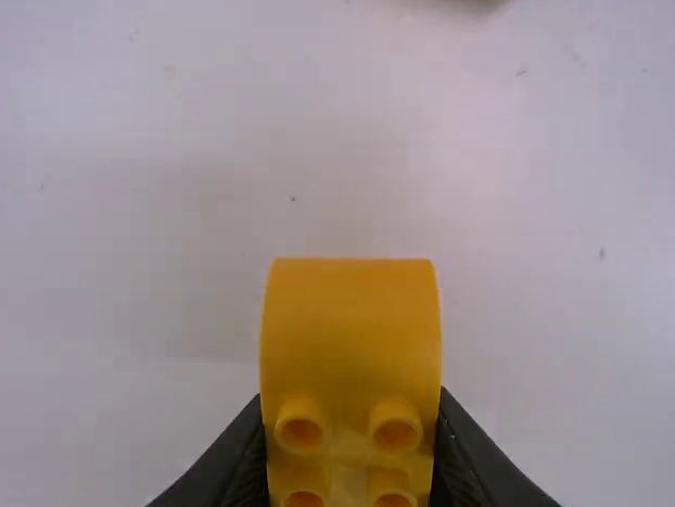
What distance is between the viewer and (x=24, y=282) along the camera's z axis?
151 millimetres

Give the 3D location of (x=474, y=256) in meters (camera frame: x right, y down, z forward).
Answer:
(0.045, 0.001, 0.137)

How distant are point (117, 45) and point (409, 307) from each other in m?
0.12

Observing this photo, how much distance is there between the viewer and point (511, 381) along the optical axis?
146 millimetres

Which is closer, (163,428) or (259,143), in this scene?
(259,143)

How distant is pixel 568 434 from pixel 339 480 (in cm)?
11.2

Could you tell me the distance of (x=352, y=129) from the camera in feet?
0.43

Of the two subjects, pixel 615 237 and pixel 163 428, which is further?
pixel 163 428

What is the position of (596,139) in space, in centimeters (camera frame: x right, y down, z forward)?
(7.9, -3.5, 12.6)

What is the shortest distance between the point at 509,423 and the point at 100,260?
0.509 ft

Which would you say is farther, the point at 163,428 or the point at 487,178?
the point at 163,428

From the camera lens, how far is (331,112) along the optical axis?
0.13 metres

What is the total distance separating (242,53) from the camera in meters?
0.13

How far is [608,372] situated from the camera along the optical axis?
5.60 inches

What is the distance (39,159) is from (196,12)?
7.1cm

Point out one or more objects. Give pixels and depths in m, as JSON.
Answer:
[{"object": "yellow curved block", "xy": [349, 330], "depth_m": 0.075}]

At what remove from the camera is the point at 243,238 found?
141mm

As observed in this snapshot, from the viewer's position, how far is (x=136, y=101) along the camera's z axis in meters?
0.13
